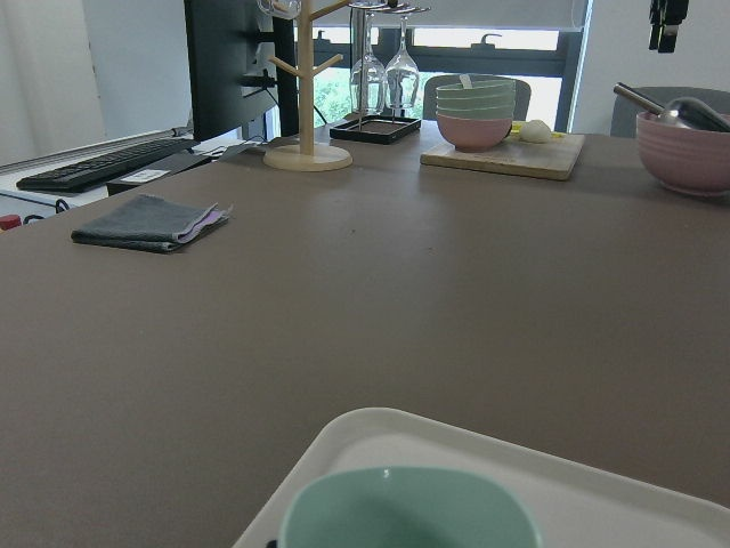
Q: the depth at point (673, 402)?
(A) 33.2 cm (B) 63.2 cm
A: A
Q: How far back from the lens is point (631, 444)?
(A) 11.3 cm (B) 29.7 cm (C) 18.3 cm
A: B
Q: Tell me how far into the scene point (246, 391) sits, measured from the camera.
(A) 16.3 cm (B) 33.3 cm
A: B
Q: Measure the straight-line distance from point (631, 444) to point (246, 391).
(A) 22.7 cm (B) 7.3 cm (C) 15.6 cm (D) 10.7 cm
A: A
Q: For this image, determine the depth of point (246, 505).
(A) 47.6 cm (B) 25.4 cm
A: B
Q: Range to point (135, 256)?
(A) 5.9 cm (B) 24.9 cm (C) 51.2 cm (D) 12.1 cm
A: C
